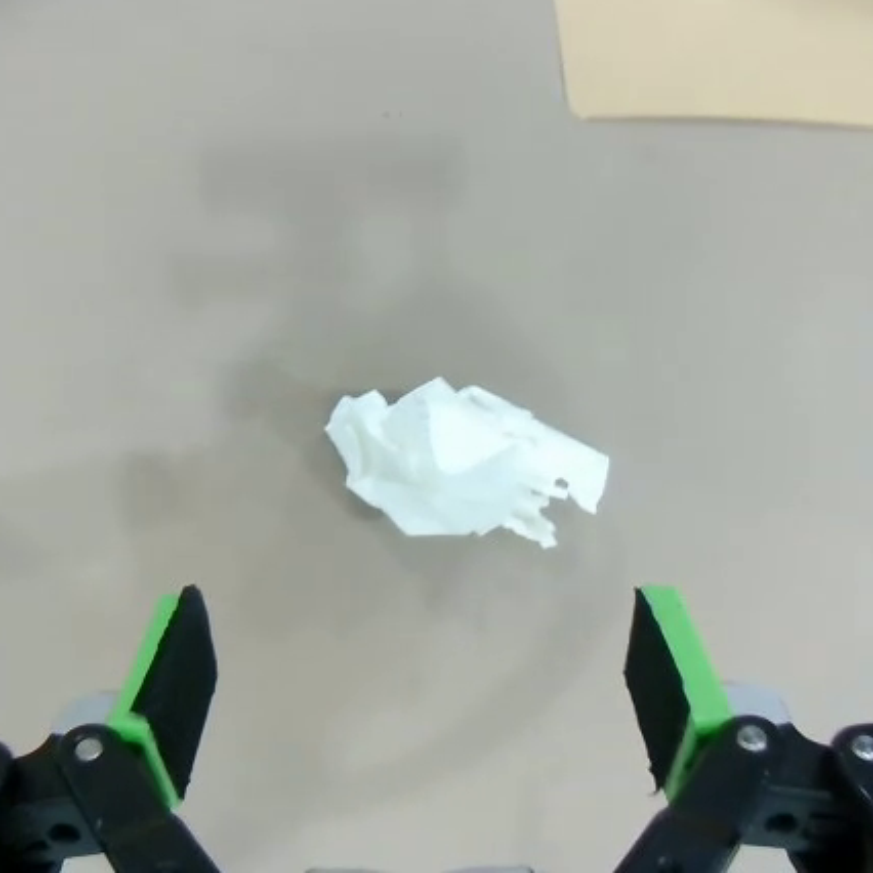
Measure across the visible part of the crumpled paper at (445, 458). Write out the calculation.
Actual size ≈ 8.8 cm
Endpoints: (334, 448), (606, 473)
Size in pixels = √((606 − 334)² + (473 − 448)²) = 273 px
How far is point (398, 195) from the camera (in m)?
0.24
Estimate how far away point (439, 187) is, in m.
0.24
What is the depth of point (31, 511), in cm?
22.8
